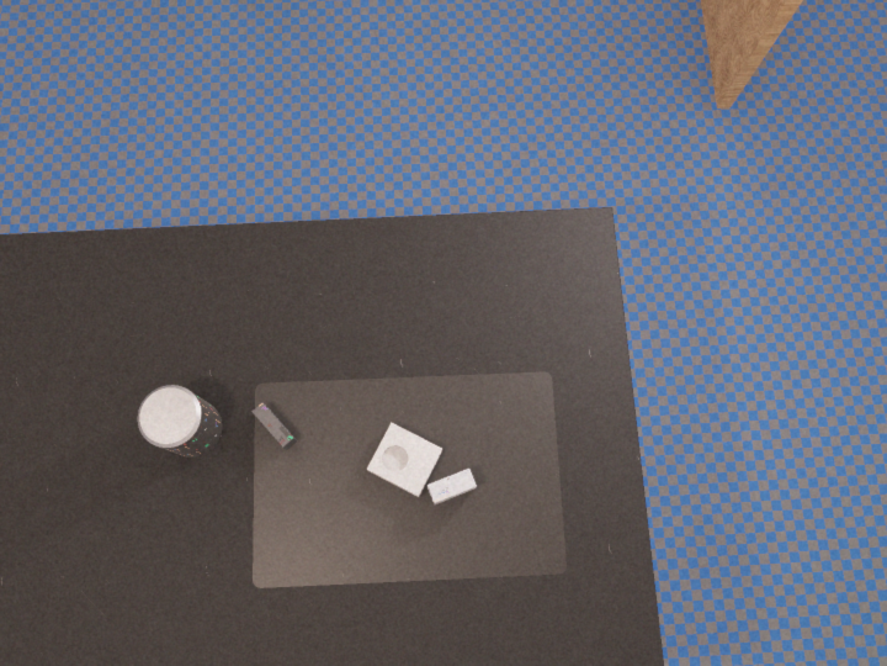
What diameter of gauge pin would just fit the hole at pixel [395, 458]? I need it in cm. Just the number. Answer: 3.3
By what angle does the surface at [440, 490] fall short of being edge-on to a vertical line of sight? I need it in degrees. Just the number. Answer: 90
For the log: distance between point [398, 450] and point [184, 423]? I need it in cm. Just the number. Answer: 26.4
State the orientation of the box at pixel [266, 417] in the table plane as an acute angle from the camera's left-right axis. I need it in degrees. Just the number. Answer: 47
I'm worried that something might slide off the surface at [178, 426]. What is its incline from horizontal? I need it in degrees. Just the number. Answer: 0
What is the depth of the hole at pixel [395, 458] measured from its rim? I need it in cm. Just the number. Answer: 0.9
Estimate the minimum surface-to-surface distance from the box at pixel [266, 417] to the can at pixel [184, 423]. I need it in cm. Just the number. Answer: 4.4
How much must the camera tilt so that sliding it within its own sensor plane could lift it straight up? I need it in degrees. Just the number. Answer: 75
